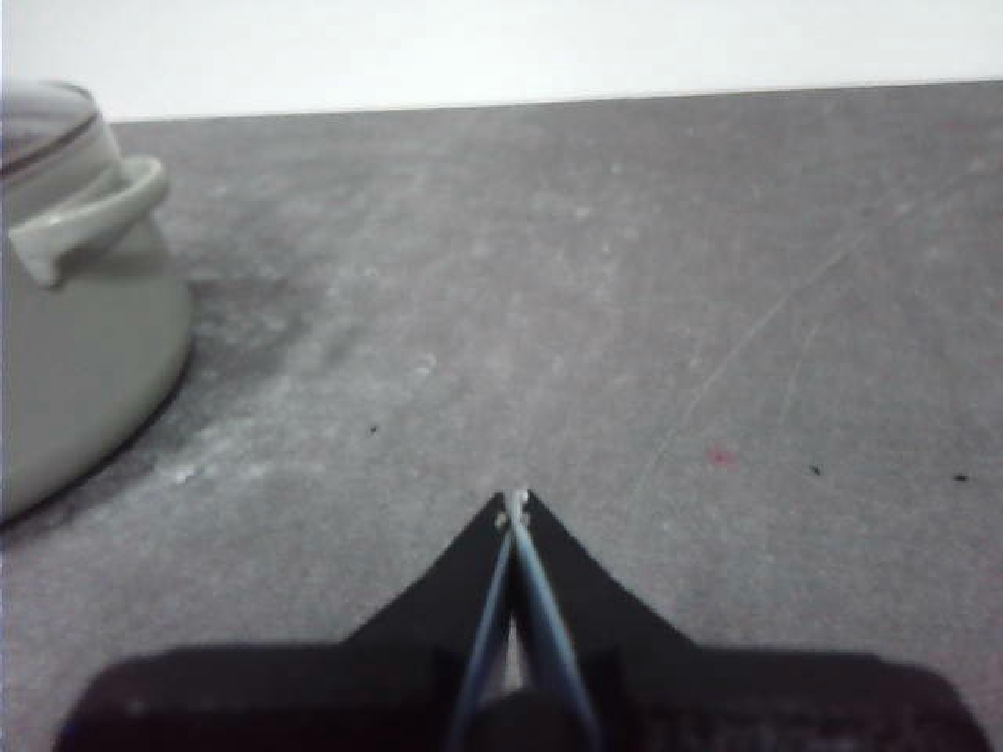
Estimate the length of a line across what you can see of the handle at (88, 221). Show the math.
True size ≈ 6.3 cm
Opposite edges: (23, 262), (165, 174)
Size in the image = √((165 − 23)² + (262 − 174)²) = 167 px
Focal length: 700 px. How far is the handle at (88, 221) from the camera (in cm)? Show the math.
Distance = focal length × true size / size in the image = 700 × 6.3 / 167 = 26.4 cm
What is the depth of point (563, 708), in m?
0.08
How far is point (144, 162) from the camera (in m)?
0.30
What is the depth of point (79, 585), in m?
0.28
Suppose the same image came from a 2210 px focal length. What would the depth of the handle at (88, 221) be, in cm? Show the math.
Distance = focal length × true size / size in the image = 2210 × 6.3 / 167 = 83.4 cm
